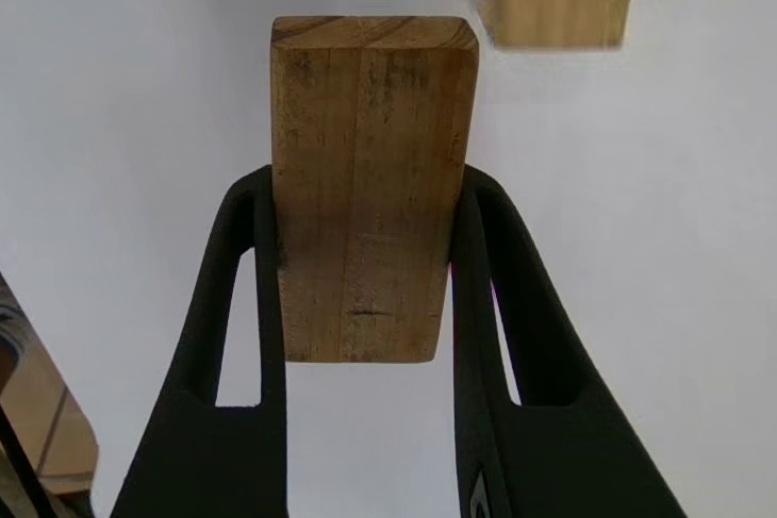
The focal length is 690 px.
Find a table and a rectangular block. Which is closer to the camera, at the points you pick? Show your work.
Table: pixel (725, 257), depth ≈ 25.4 cm
Rectangular block: pixel (363, 195), depth ≈ 11.9 cm
Comparison: 11.9 < 25.4
Answer: rectangular block
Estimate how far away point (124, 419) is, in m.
0.319
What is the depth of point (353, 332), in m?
0.136
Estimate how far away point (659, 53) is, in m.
0.219
